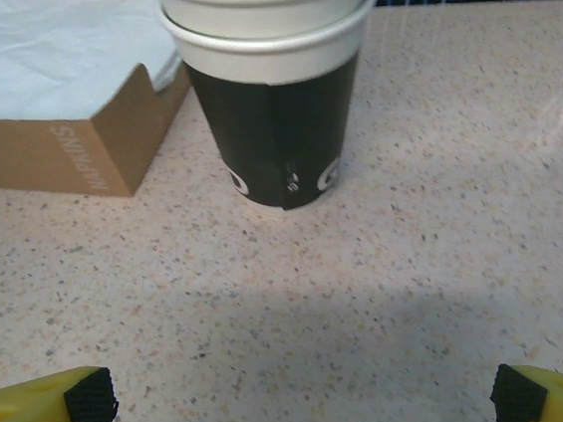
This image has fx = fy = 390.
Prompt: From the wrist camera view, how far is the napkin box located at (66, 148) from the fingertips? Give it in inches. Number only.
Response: 7.8

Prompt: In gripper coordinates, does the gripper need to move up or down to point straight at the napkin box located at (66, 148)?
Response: up

